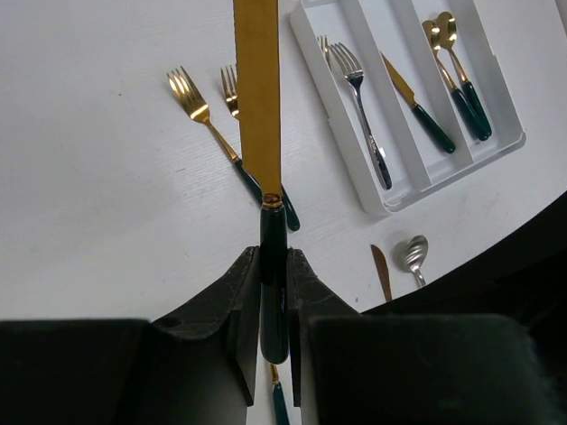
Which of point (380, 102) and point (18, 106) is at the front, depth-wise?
Point (18, 106).

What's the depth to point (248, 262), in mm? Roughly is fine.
124 mm.

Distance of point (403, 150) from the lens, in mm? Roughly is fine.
458 mm.

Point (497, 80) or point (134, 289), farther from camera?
Point (497, 80).

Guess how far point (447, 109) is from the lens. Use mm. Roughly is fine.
466 mm.

